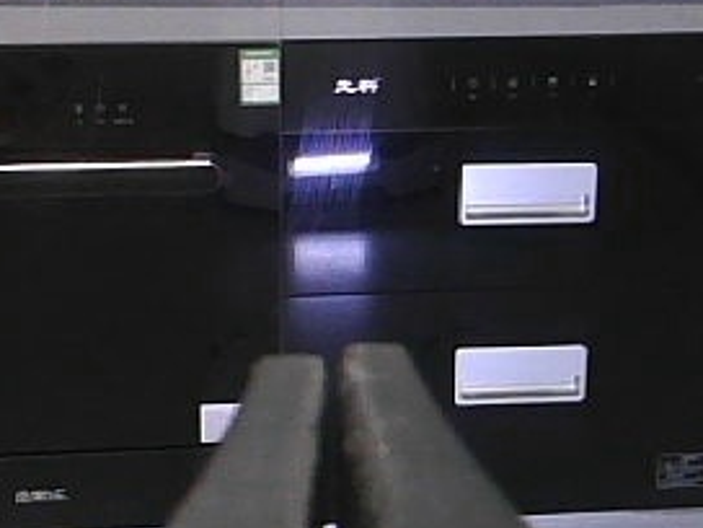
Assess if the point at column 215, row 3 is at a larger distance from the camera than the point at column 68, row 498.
no

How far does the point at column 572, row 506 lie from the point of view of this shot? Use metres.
The distance from the camera to the point at column 572, row 506 comes out to 1.69 m.

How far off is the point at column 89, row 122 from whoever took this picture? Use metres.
The camera is separated from the point at column 89, row 122 by 1.43 m.

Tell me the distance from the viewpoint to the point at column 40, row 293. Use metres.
The range from the camera to the point at column 40, row 293 is 1.49 m.

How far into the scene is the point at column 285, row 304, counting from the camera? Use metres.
The point at column 285, row 304 lies at roughly 1.54 m from the camera.

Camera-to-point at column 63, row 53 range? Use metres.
The depth of the point at column 63, row 53 is 1.39 m.

